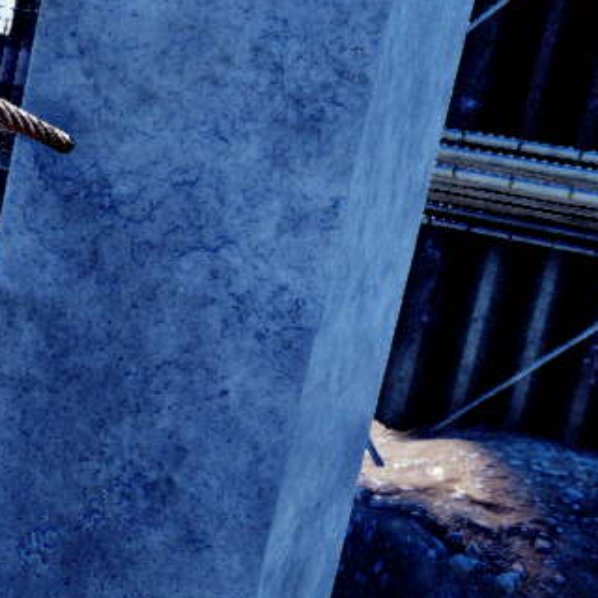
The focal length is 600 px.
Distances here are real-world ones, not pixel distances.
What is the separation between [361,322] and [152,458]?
46 centimetres

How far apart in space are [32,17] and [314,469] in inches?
862

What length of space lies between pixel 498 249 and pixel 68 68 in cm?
451

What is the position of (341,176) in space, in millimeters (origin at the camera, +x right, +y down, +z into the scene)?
(69, -180, 943)

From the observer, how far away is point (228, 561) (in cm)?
93

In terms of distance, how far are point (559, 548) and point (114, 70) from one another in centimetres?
286

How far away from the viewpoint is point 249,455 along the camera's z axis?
943mm

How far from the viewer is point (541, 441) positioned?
446 centimetres

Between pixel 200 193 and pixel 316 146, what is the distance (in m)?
0.20

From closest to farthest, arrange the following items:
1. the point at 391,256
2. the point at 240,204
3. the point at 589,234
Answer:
the point at 240,204
the point at 391,256
the point at 589,234

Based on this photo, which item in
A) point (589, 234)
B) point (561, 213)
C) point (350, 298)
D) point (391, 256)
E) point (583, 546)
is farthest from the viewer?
point (589, 234)

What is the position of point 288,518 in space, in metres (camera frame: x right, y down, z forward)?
(-0.02, 0.38, 1.00)

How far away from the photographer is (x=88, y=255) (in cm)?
108

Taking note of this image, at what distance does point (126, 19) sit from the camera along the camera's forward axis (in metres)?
1.10

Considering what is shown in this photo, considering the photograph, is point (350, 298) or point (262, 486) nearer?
point (262, 486)

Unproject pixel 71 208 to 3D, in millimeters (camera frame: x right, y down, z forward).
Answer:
(-374, -143, 1100)

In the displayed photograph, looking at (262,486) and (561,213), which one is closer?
(262,486)

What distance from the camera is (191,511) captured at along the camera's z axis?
97 cm

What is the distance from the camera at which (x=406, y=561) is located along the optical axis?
248 cm

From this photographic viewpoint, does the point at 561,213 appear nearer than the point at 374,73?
No

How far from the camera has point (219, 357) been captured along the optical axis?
0.98 metres

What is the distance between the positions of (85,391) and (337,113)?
2.02 ft

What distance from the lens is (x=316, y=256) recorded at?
0.94 metres
